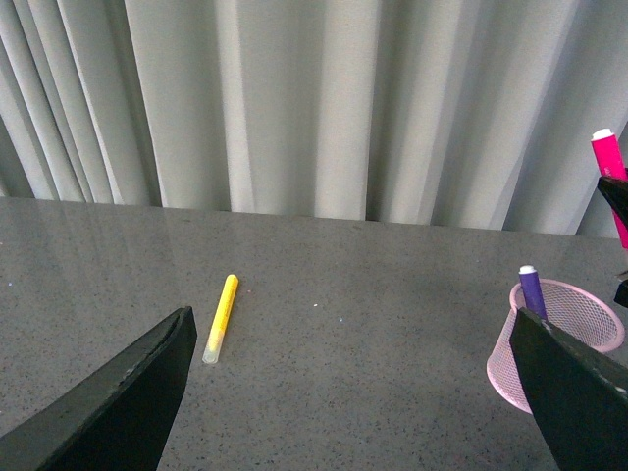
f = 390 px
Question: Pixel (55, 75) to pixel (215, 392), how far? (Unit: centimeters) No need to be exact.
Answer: approx. 50 centimeters

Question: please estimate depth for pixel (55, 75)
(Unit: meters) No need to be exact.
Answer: approx. 0.55 meters

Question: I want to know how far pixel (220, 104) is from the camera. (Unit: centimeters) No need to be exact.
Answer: approx. 61 centimeters

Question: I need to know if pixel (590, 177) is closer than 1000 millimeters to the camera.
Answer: yes

